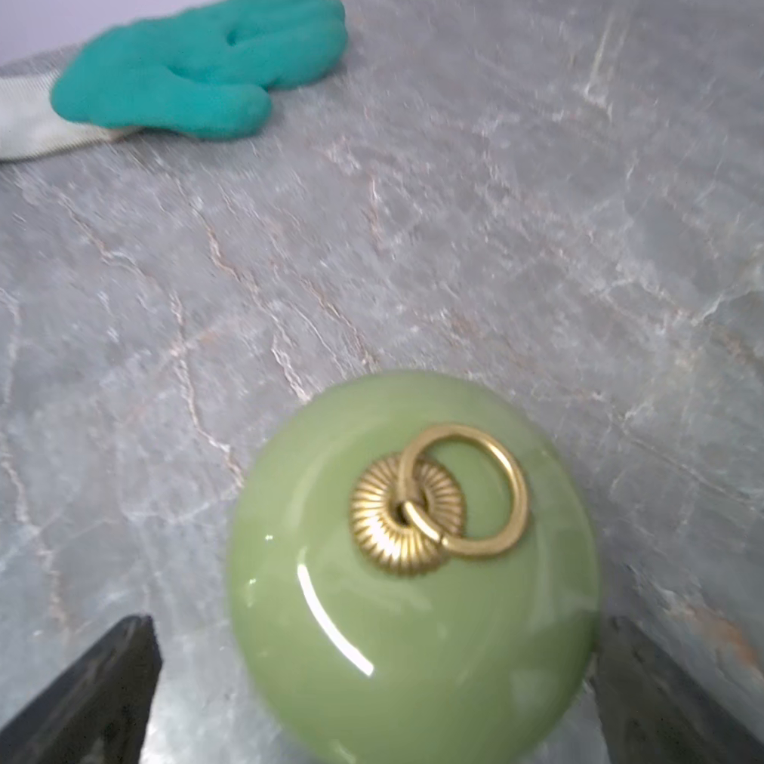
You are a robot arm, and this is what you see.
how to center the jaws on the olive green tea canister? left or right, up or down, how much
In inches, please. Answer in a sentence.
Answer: The end effector points straight at the olive green tea canister after shifting 0.3 inches right and 0.6 inches up.
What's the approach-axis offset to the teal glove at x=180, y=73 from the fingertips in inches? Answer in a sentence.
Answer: In the gripper's forward direction, the gap from the tips to the teal glove at x=180, y=73 measures 10.6 inches.
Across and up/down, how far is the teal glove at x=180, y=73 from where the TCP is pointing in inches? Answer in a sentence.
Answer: Depth aside, aligning with the teal glove at x=180, y=73 needs a move of 4.4 inches left and 3.8 inches up.
